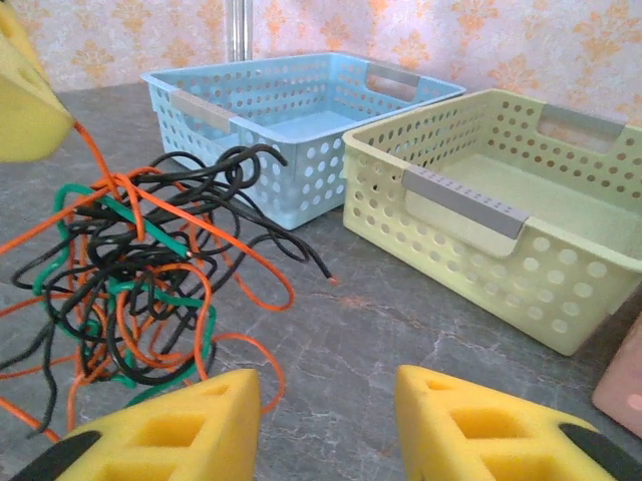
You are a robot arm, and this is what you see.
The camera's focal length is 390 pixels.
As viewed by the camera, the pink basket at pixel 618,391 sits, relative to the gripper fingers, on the right.
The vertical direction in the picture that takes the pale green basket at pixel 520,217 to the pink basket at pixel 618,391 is down.
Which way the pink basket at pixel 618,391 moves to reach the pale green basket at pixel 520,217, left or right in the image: left.
